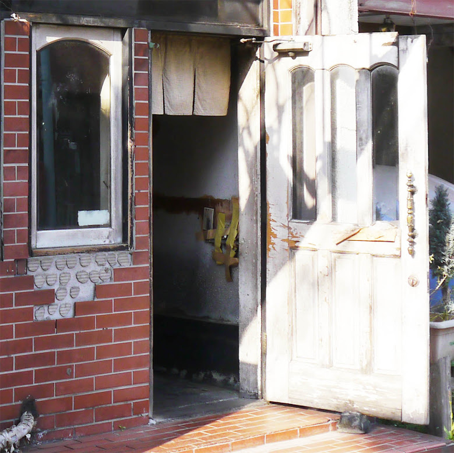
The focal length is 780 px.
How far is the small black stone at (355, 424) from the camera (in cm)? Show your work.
Edge pixels: (337, 422), (370, 425)
Actual span ≈ 23.1 cm
Span in the image = √((370 − 337)² + (425 − 422)²) = 33 px
Distance from the camera = focal length × actual span ÷ span in the image = 780 × 23.1 ÷ 33 = 546.0 cm
